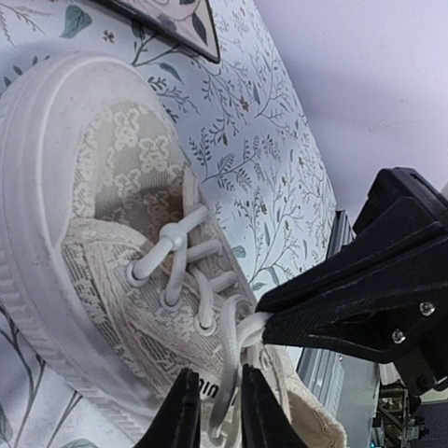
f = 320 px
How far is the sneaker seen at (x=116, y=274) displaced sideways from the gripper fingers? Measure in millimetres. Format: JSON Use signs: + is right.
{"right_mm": -33}
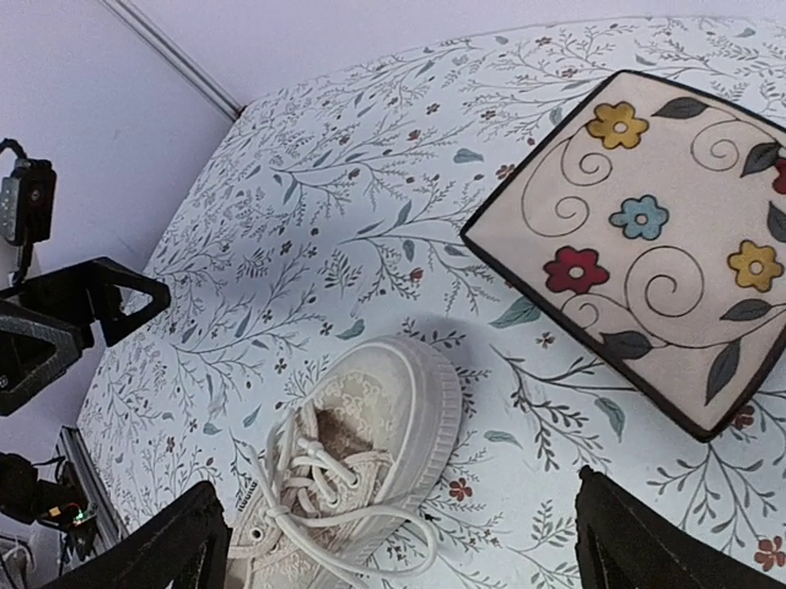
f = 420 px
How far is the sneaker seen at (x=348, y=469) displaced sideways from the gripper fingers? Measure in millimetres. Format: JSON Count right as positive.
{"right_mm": -26}
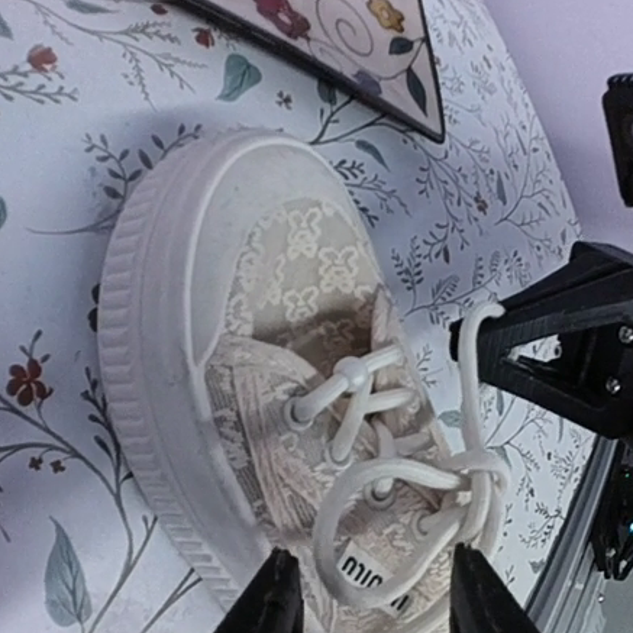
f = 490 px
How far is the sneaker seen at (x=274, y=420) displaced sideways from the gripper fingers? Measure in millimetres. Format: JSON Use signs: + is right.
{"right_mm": -25}
